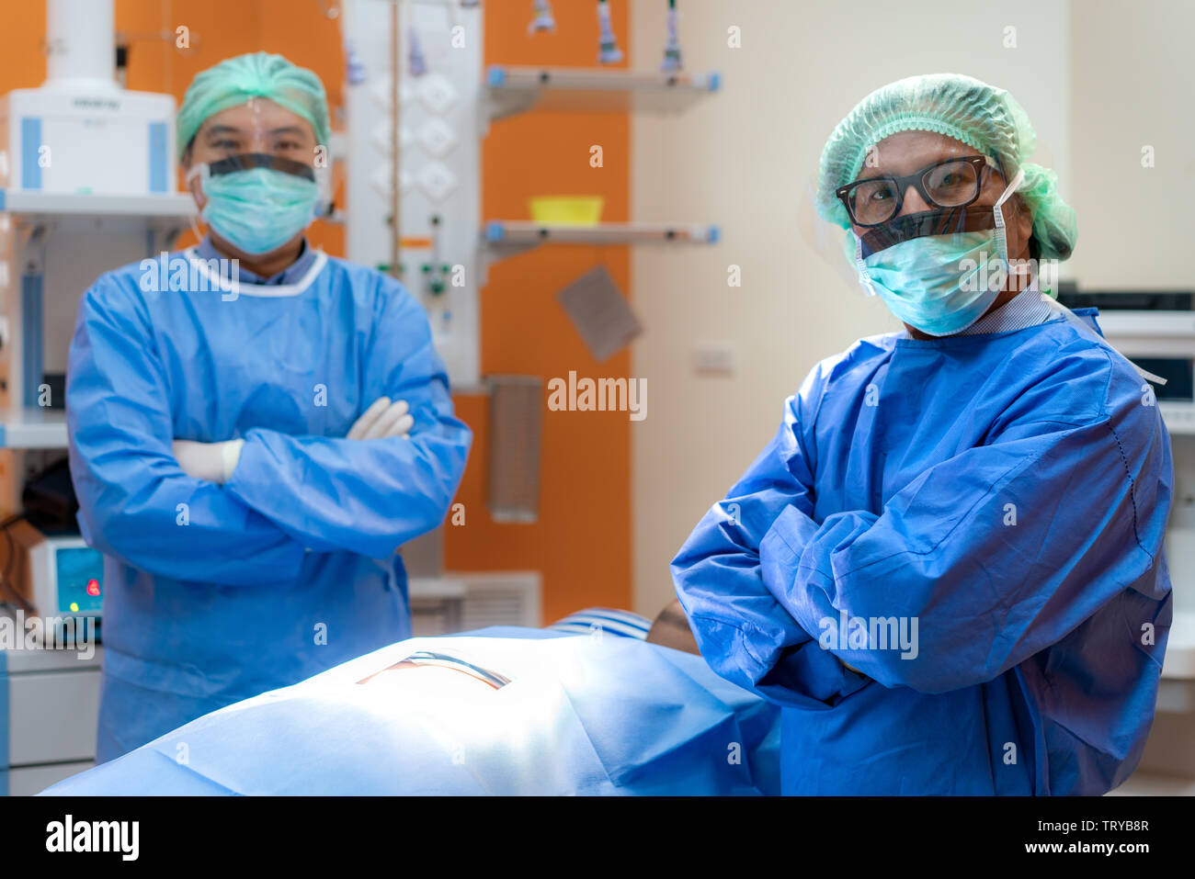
What distance separates the mask ear loop at x=1000, y=221 from the camera? In feet, please. Return JSON. -> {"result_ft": 5.4}
Find the true width of the gown sleeve at x=993, y=535. In feet, please. Return JSON. -> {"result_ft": 0.8}
How far into the scene is the surgical face mask at x=940, y=274, counting from the camera? In feet, please. Return JSON. -> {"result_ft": 5.5}
Does the green surgical cap at x=954, y=120 have a width larger than 0.39 feet? Return JSON. -> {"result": true}
From where this photo was taken, how far away is the black-framed eyeglasses? In feet, please. Return JSON. -> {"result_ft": 5.5}
